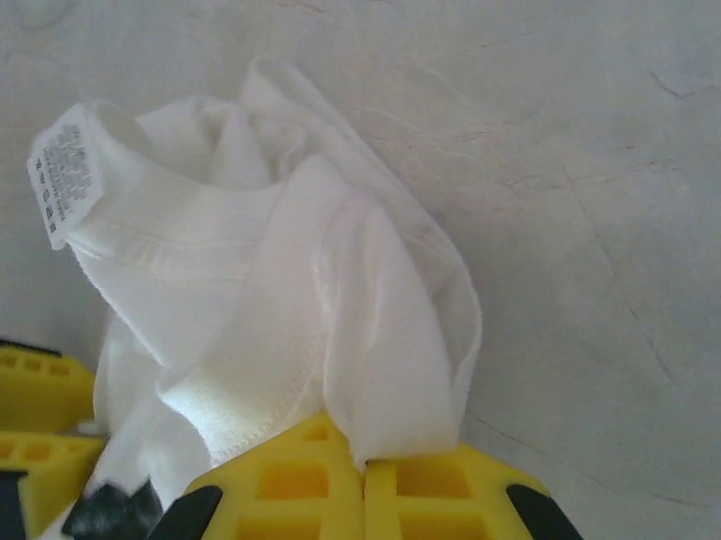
[request] Tell me how much more distant the point at (521,379) is than the care label seen at (62,169).
[reply] 2.3 centimetres
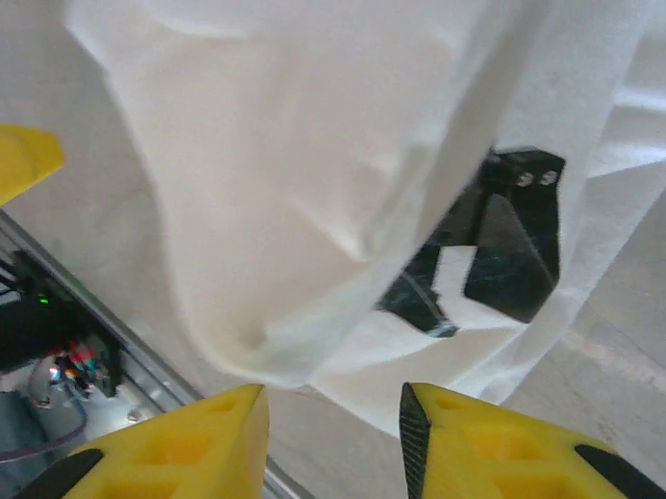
[request] Tell me how much more distant the point at (152,111) is than the point at (288,227).
[reply] 4.9 centimetres
